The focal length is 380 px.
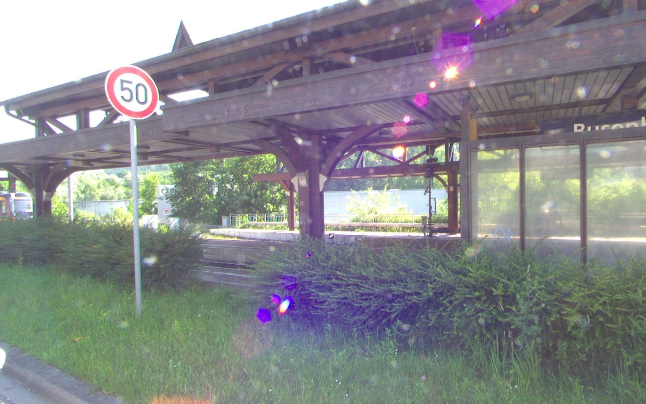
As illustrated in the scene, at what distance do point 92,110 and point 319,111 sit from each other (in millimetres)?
8965

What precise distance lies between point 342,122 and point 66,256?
560 centimetres

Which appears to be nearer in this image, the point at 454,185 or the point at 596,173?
the point at 596,173

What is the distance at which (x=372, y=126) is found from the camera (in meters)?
6.58

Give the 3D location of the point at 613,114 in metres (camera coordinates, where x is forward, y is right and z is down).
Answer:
(4.75, 3.77, -1.10)

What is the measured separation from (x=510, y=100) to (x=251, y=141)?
5.03m

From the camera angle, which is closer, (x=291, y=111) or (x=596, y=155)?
(x=596, y=155)

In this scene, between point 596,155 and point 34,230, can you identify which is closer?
point 596,155

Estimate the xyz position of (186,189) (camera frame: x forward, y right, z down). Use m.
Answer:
(39.50, -13.92, -1.18)

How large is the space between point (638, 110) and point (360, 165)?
16.7 m

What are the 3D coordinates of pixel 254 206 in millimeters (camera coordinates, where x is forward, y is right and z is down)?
(30344, -5406, 301)

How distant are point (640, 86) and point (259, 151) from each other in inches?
293

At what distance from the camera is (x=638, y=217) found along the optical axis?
3.68 metres

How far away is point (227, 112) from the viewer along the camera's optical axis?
18.7ft

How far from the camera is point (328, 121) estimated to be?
6054mm

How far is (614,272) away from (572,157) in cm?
125

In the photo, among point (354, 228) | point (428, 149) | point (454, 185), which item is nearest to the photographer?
point (428, 149)

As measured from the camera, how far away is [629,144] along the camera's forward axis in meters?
3.69

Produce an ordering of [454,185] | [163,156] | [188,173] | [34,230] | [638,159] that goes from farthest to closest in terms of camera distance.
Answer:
[188,173]
[454,185]
[163,156]
[34,230]
[638,159]

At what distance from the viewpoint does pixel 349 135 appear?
270 inches

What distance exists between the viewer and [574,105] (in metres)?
5.32

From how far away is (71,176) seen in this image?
13.1m

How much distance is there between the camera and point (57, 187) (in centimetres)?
1267
